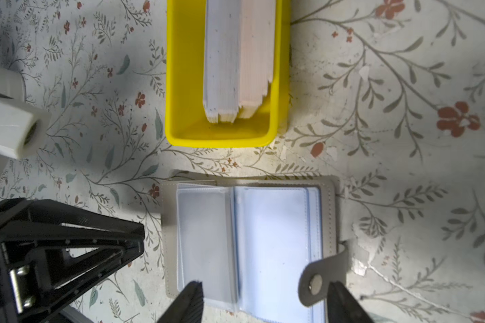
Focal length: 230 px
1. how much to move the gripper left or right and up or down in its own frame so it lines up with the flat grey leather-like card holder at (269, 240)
Right by 0.4 cm, down by 4.0 cm.
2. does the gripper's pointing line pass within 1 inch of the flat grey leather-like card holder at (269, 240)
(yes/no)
No.
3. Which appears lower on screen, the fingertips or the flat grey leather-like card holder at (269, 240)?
The fingertips.
